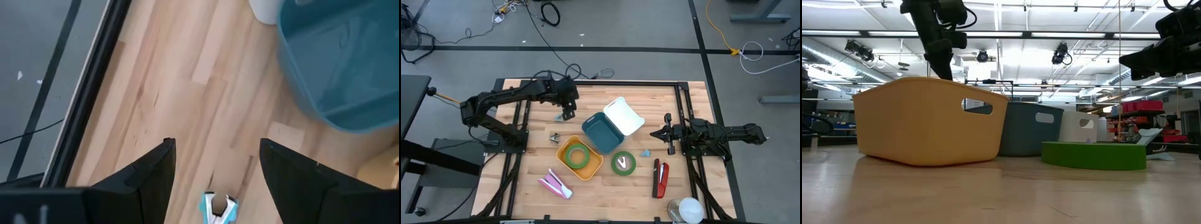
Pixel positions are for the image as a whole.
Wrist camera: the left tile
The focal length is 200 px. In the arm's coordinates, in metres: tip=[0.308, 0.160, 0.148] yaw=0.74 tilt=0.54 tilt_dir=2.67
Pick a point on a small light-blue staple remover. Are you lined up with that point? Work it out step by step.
Small light-blue staple remover: at (217, 207)
Going straight down, the gripper lands at: (234, 146)
Error right in the picture ~ -0.024 m
Error up in the picture ~ -0.080 m
Picture right, in the arm's axes = (cos(yaw), sin(yaw)) = (cos(0.74), sin(0.74)) = (0.738, 0.674)
Picture up, in the arm's axes = (-sin(yaw), cos(yaw)) = (-0.674, 0.738)
Move = error right * picture right + error up * picture up = -0.024 * (0.738, 0.674) + (-0.080) * (-0.674, 0.738) = (0.036, -0.075) m
Target = tip + move = (0.308, 0.160) + (0.036, -0.075) = (0.344, 0.085) m
Distance to move = sqrt(0.036**2 + (-0.075)**2) = 0.083 m
Lined up (within 0.02 m)? 0.083 >= 0.02, so no
